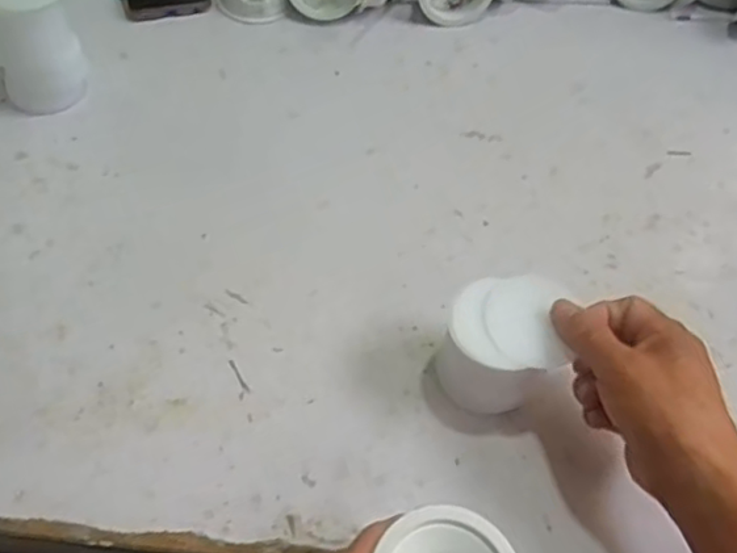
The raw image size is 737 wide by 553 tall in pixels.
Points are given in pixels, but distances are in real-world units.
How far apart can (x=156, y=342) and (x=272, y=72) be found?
268 mm

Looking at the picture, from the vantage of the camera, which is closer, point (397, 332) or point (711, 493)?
point (711, 493)

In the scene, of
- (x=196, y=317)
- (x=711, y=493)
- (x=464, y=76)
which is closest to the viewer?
(x=711, y=493)

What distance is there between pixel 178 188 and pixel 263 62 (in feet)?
0.510

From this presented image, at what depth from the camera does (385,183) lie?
1.854 ft

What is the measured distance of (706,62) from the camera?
0.688m

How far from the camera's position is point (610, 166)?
1.974 feet

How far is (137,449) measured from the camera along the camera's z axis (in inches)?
17.20

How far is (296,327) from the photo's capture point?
19.34 inches

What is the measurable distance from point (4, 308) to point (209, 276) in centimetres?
13.5

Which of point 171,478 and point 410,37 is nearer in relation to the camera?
point 171,478

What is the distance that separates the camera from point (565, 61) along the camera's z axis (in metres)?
0.663

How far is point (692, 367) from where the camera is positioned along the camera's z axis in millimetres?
386

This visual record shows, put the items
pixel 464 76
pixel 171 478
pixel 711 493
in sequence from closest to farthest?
pixel 711 493 → pixel 171 478 → pixel 464 76

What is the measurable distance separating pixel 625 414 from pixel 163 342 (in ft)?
0.928

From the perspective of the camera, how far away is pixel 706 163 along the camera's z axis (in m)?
0.605

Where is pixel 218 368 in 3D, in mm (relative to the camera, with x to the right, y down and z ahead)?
(-96, 59, 471)

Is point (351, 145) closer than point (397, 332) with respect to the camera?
No

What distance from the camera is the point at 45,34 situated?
1.777ft

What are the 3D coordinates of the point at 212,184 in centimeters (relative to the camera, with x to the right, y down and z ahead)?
(-11.8, -7.0, 55.1)

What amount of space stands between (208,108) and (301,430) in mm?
288

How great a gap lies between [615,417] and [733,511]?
67 mm

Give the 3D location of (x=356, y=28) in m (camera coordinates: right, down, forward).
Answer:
(-0.011, -0.228, 0.669)
